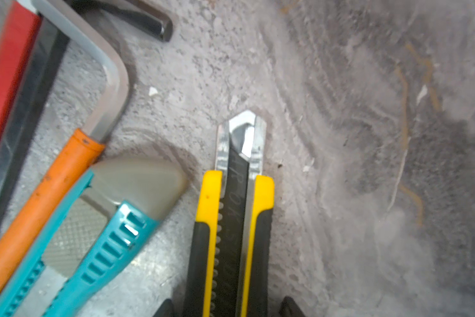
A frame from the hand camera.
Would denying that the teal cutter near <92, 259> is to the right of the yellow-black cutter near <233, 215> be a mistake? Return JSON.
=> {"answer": "no"}
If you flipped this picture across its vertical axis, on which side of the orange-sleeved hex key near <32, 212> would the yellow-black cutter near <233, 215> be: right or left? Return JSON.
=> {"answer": "left"}
